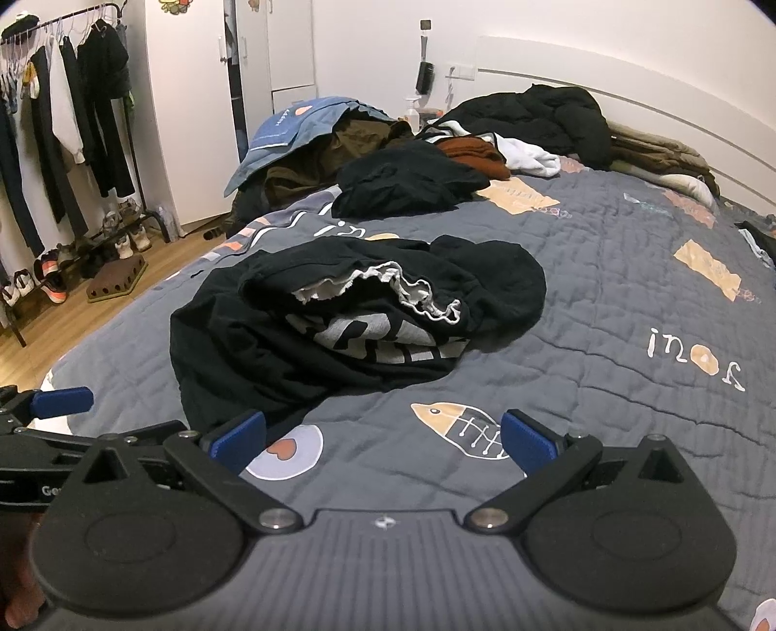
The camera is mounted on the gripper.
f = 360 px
- Reading the picture as a north-up map, is the white wardrobe at column 187, row 121 further south than the black jacket at column 246, row 344?
- no
- Scanning this photo from top to bottom, which do you reach first, the white wardrobe at column 187, row 121 or the black jacket at column 246, row 344?
- the white wardrobe
- Someone ordered these by distance from the lens, farthest first: the white wardrobe at column 187, row 121, then the black jacket at column 246, row 344. Is that wrong or correct?
- correct
- Is the black jacket at column 246, row 344 closer to the image's right edge than to its left edge?
- no
- Does dragging the white wardrobe at column 187, row 121 leftward take it away from the middle of the image?
- yes
